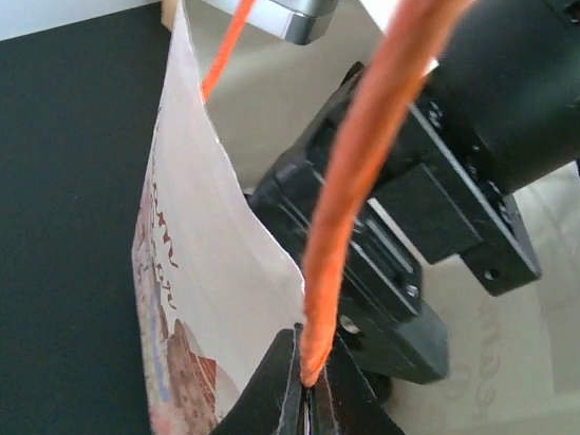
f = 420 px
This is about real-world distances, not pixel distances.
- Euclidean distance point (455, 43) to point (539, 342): 16.3 cm
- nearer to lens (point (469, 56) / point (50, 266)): point (469, 56)
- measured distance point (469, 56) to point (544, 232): 13.6 cm
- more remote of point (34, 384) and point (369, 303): point (34, 384)
